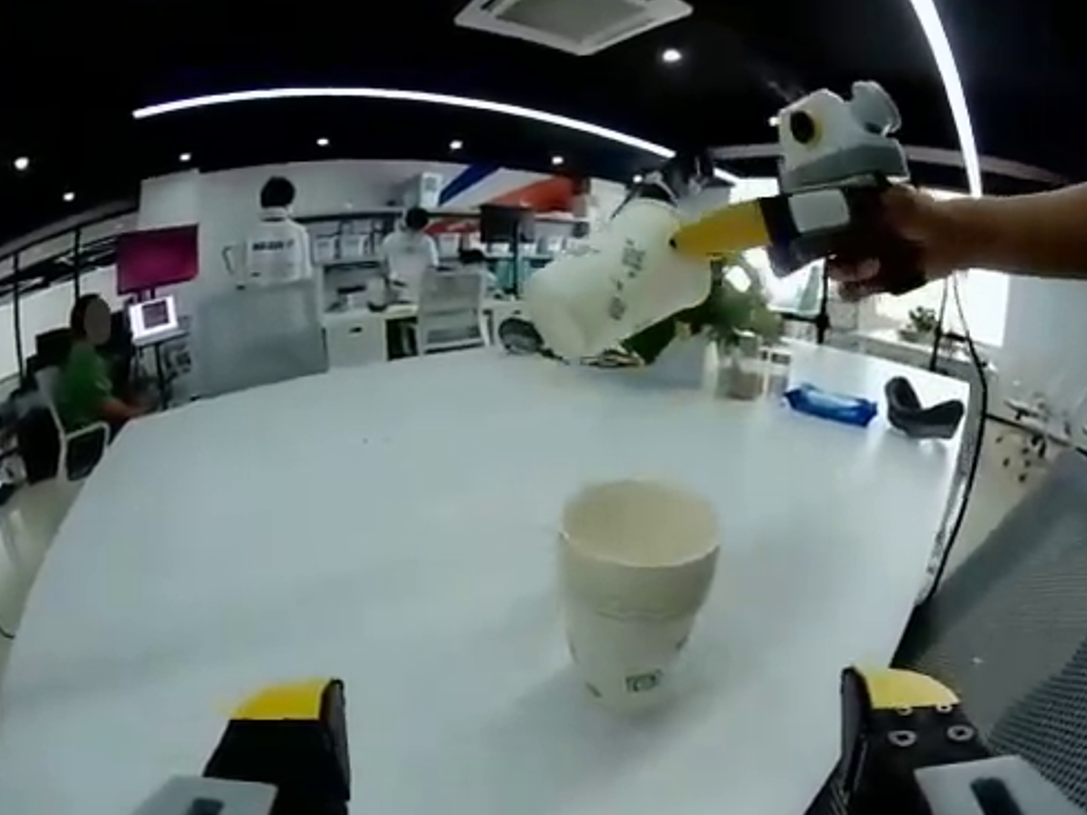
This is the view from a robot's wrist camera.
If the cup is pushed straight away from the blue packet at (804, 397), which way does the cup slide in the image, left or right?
left

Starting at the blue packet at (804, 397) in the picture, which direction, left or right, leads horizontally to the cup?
left

